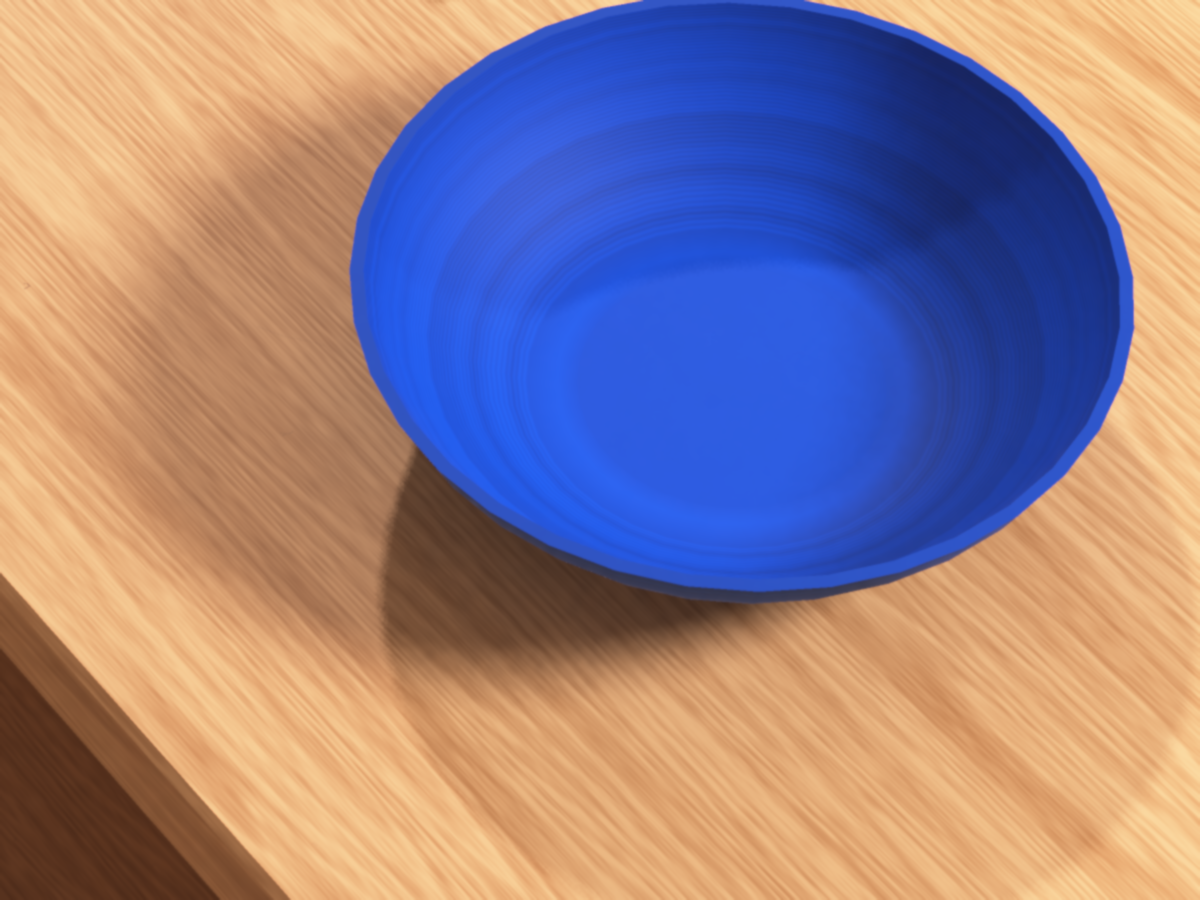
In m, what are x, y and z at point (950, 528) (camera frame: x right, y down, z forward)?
(0.073, 0.016, 0.793)

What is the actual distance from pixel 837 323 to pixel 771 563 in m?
0.073

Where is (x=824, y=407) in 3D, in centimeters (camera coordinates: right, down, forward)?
(4.9, -0.9, 83.2)

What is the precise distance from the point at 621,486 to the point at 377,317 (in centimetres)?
6.4

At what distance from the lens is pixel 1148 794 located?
2.551 ft

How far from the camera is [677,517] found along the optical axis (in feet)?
2.664

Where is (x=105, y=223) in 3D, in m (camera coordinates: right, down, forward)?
(-0.112, -0.051, 0.864)

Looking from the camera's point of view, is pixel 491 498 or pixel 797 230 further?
pixel 797 230

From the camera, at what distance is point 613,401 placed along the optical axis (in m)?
0.831

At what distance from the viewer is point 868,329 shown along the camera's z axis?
2.776 feet

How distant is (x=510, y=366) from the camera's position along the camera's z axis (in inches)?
32.79

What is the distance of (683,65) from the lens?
86.1 centimetres

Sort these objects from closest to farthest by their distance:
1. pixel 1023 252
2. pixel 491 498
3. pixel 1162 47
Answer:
pixel 491 498
pixel 1023 252
pixel 1162 47

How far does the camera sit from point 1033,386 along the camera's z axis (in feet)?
2.689

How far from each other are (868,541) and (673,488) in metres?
0.045

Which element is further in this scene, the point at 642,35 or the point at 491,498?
the point at 642,35

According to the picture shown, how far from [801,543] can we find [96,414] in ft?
0.514

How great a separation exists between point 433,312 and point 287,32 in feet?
0.363

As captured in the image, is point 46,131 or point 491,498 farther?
point 46,131

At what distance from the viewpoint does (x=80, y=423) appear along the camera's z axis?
2.716 ft

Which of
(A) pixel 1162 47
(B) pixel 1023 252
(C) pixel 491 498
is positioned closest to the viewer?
(C) pixel 491 498

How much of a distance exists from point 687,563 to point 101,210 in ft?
0.552

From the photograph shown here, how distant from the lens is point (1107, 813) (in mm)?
774
